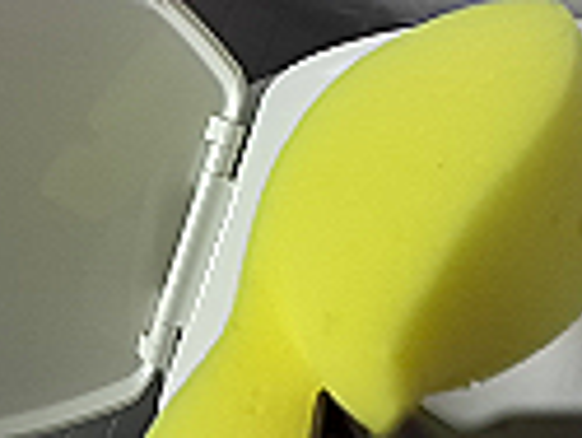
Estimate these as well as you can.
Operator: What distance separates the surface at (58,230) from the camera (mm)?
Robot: About 284 millimeters.
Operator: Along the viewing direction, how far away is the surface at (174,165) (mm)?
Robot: About 310 millimeters.
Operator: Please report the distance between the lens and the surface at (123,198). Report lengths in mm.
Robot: About 299 millimeters.
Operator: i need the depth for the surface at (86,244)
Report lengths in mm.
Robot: About 297 millimeters.
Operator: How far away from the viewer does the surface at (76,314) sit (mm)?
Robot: About 307 millimeters.
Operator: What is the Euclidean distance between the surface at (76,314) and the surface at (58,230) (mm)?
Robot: About 69 millimeters.
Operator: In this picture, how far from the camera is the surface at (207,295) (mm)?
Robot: About 320 millimeters.
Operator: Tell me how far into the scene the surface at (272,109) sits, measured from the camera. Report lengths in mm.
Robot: About 296 millimeters.
